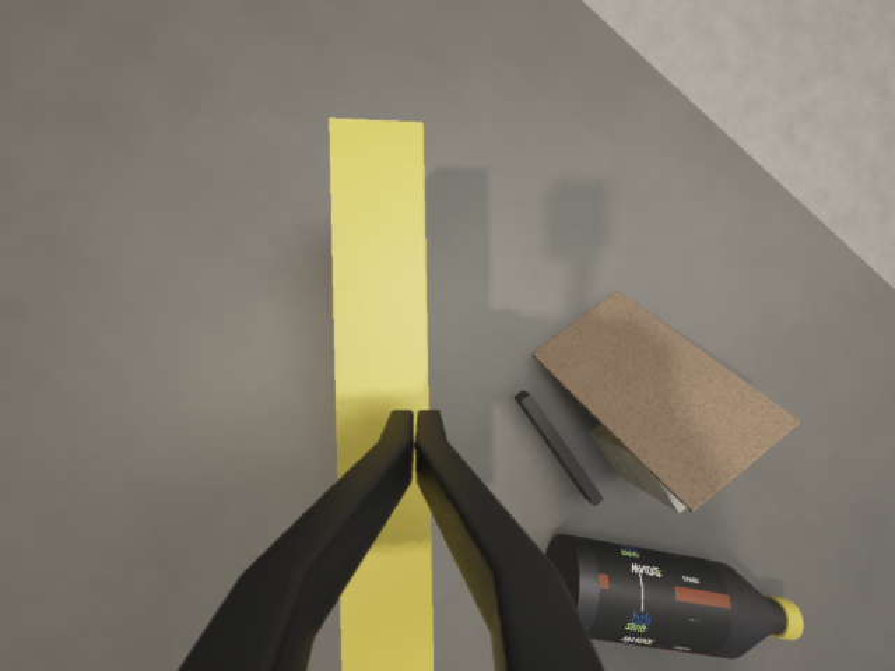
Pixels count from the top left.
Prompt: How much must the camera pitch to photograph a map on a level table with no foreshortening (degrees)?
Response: 8

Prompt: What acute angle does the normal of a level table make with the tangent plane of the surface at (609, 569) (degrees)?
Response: 43

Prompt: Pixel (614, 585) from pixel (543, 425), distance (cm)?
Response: 12

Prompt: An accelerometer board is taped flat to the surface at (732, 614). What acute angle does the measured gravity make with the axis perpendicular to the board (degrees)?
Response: 19

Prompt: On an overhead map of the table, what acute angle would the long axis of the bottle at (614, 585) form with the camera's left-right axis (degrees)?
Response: 13

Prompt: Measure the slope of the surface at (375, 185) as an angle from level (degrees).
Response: 0

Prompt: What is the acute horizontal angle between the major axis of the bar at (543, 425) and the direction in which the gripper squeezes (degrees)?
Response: 55

